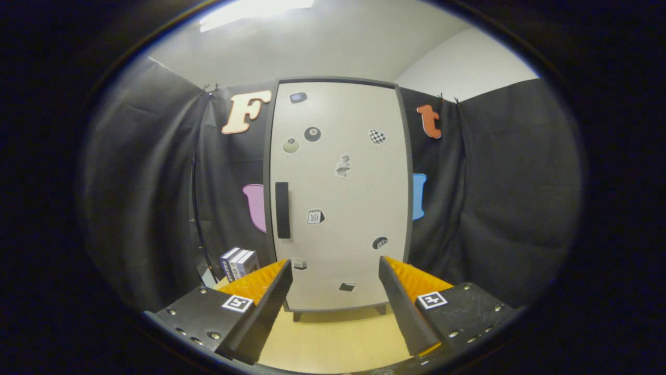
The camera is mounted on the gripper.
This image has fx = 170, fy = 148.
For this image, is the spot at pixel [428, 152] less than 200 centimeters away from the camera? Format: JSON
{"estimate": true}
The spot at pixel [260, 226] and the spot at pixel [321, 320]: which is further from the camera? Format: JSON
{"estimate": "spot at pixel [260, 226]"}
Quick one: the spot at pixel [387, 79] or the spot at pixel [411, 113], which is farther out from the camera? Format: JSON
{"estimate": "spot at pixel [387, 79]"}
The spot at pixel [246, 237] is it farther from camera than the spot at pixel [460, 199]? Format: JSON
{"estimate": false}
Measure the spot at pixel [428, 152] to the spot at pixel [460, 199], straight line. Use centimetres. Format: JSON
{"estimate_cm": 43.4}
